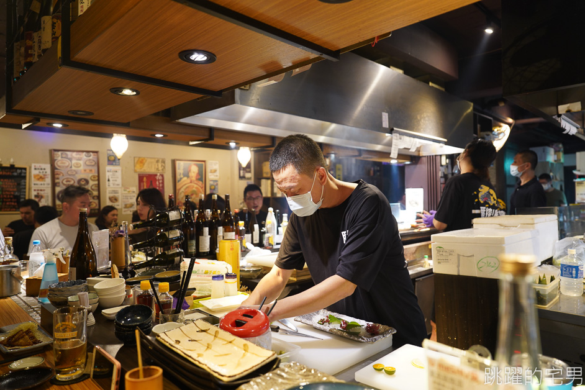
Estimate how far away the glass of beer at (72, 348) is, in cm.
116.7
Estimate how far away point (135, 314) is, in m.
1.33
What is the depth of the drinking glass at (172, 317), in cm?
134.1
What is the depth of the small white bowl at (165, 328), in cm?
124.2
